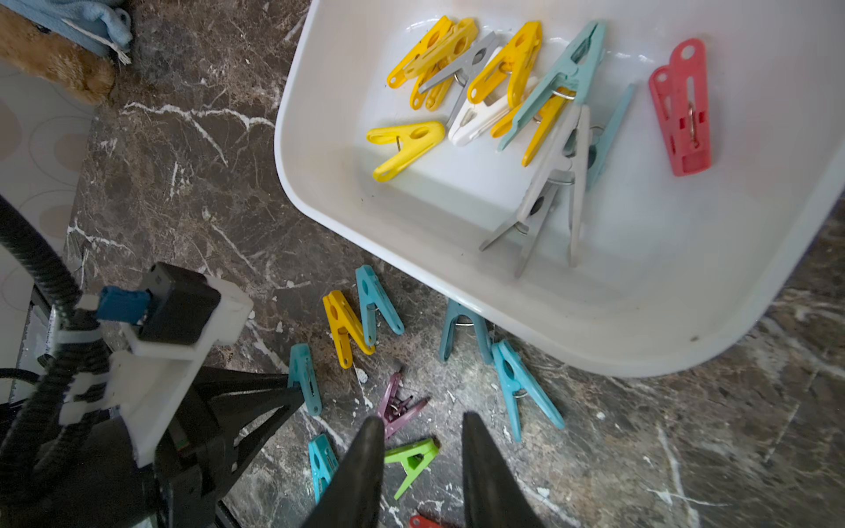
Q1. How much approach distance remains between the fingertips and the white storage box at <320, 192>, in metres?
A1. Around 0.132 metres

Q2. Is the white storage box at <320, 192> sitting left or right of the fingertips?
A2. Left

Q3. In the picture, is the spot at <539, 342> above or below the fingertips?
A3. Above

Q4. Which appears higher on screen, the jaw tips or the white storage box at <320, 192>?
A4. The white storage box at <320, 192>

